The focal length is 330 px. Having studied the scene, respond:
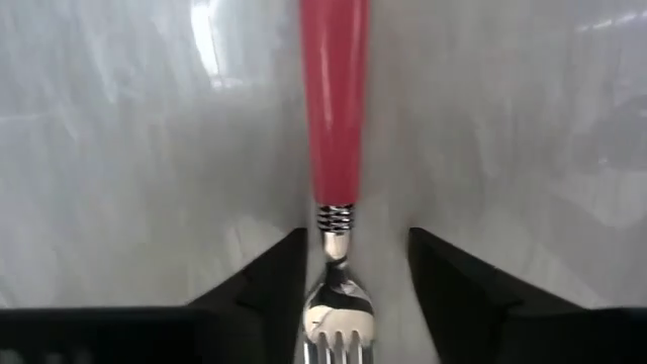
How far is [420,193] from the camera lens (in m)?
0.10

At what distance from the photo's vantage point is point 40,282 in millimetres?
98

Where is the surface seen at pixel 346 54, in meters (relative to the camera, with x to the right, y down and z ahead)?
(0.005, -0.032, 0.081)

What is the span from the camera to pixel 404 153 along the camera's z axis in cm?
9.8

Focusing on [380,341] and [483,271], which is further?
[380,341]

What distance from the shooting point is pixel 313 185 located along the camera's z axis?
9.6cm

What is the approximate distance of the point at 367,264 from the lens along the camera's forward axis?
0.341 feet

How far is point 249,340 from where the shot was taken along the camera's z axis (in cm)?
5.0

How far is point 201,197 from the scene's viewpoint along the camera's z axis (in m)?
0.10

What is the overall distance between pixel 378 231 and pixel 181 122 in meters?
0.07

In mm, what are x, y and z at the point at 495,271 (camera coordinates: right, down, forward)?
(38, 20, 73)

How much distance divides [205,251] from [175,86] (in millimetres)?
49

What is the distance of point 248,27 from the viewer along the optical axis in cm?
8.4

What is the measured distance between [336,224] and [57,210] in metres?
0.08

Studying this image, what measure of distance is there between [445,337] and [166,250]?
82 mm

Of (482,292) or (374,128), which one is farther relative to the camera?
(374,128)

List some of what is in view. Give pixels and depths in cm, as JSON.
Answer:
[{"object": "red-handled fork", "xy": [334, 111], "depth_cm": 8.5}]
